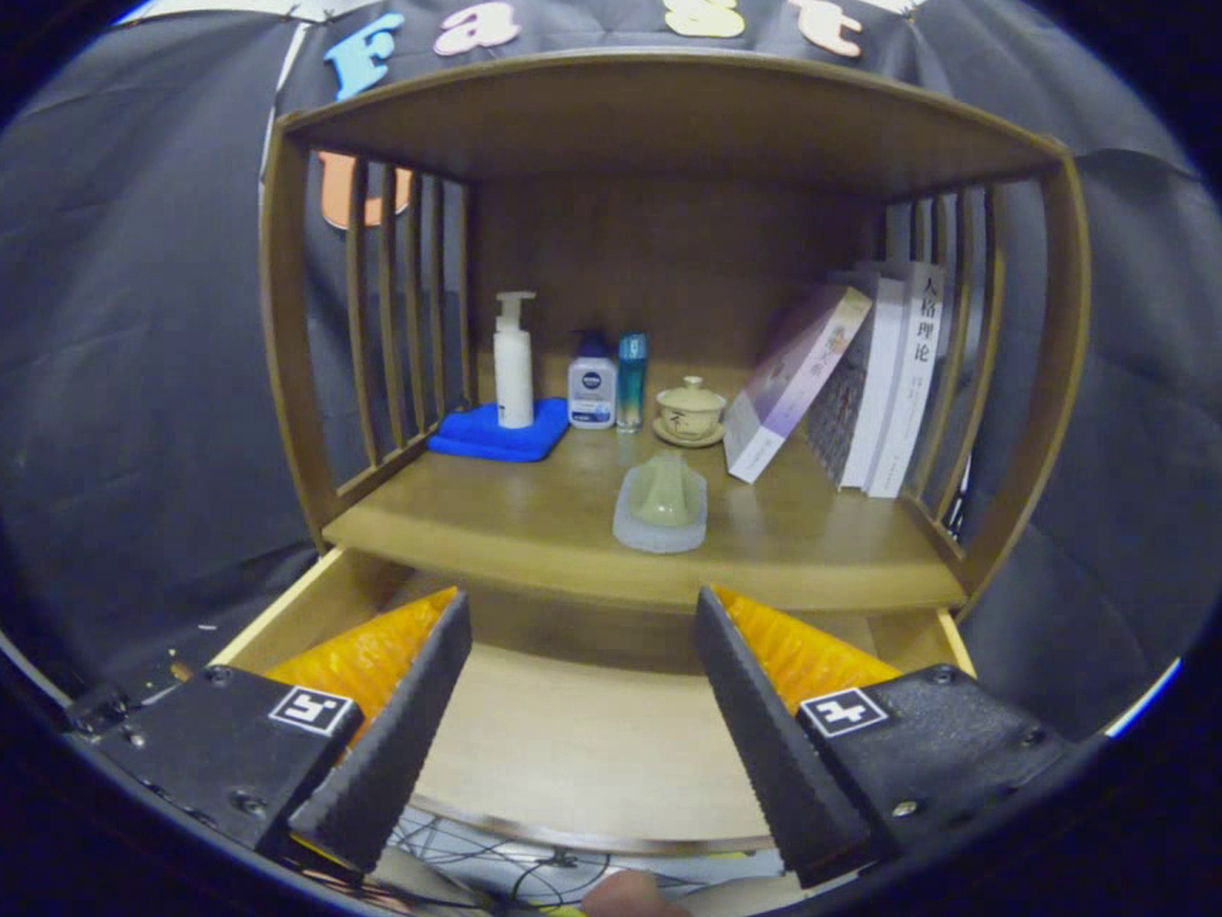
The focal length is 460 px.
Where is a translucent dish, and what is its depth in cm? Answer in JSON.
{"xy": [661, 503], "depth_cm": 32.8}
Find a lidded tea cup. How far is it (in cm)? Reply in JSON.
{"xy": [691, 412], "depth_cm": 50.3}
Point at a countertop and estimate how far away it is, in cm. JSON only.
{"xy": [517, 523], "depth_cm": 36.8}
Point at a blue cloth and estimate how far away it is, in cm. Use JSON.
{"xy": [497, 440], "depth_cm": 49.4}
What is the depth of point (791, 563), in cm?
30.7
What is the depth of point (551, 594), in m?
0.286
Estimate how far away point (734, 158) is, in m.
0.366
